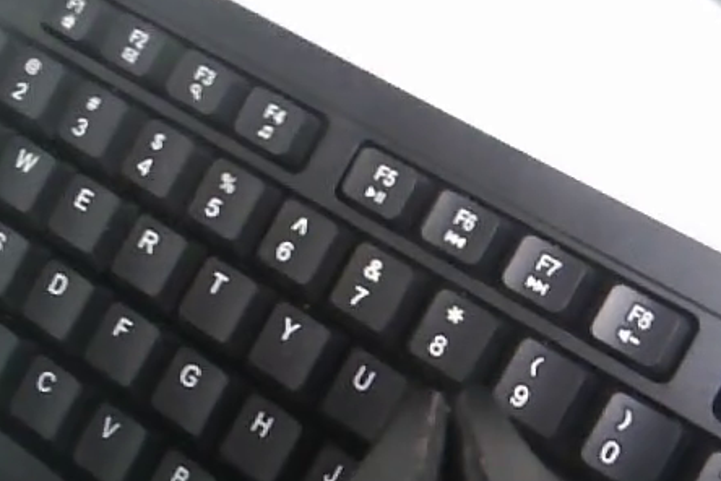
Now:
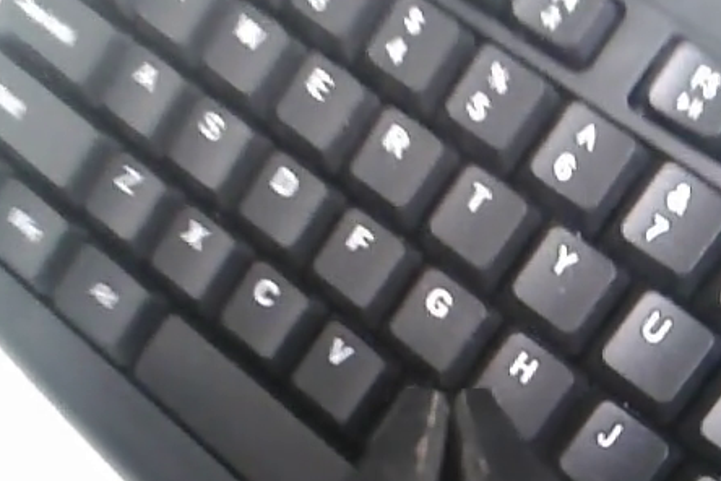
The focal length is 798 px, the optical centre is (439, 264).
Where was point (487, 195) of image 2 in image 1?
[225, 280]
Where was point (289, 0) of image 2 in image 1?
[57, 132]
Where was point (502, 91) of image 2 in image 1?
[231, 193]
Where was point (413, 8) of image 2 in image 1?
[157, 132]
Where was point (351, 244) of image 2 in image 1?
[115, 332]
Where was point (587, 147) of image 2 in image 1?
[300, 232]
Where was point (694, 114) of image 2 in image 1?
[379, 200]
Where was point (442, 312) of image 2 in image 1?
[193, 384]
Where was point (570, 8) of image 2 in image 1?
[280, 124]
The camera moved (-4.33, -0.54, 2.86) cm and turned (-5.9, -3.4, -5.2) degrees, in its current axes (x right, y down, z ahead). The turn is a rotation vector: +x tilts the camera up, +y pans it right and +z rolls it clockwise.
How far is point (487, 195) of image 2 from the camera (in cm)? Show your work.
In image 1: (225, 280)
Lens distortion: small
Corrected for the turn = (225, 280) rotated by (5.9, 3.4, 5.2) degrees = (277, 181)
Shift in x = 277 - 487 = -210 px
Pixels from centre = 277 - 439 = -162 px
Depth = (focal length * move right - pixels from centre * move ahead) / shift = (798 * (-4.33) - (-162) * 2.86) / (-210) = (-3455.34 - (-463.32)) / (-210) = -2992.02 / (-210) = 14.2 cm
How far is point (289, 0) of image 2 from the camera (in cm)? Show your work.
In image 1: (57, 132)
Lens distortion: small
Corrected for the turn = (57, 132) rotated by (5.9, 3.4, 5.2) degrees = (122, 18)
Shift in x = 122 - 289 = -167 px
Pixels from centre = 122 - 439 = -317 px
Depth = (focal length * move right - pixels from centre * move ahead) / shift = (798 * (-4.33) - (-317) * 2.86) / (-167) = (-3455.34 - (-906.62)) / (-167) = -2548.72 / (-167) = 15.3 cm
